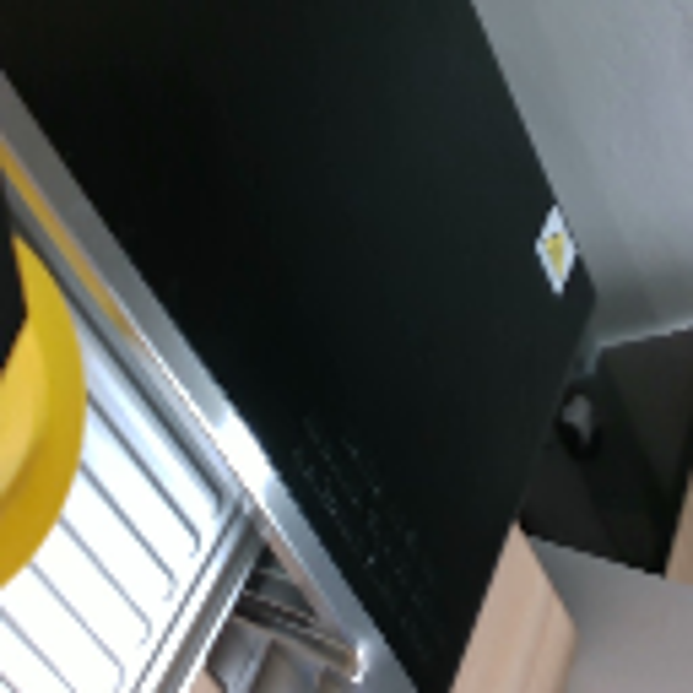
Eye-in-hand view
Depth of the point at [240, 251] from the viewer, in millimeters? 286 millimeters
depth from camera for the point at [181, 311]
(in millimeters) 269 millimeters
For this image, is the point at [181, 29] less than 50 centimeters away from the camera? yes
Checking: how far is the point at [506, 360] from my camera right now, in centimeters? 37.7 centimeters
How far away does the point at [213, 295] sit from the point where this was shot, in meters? 0.277 meters
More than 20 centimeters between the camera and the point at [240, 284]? yes
